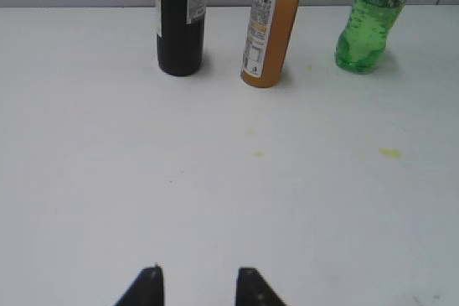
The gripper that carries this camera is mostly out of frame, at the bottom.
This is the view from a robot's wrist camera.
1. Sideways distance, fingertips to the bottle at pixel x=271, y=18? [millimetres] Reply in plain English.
The side offset from the fingertips to the bottle at pixel x=271, y=18 works out to 83 mm to the right.
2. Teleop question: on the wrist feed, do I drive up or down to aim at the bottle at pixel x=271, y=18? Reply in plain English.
Pointing the TCP at the bottle at pixel x=271, y=18 means moving it in the image up.
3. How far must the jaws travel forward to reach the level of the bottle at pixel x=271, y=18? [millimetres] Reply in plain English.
To be level with the bottle at pixel x=271, y=18, the gripper must still advance 389 mm.
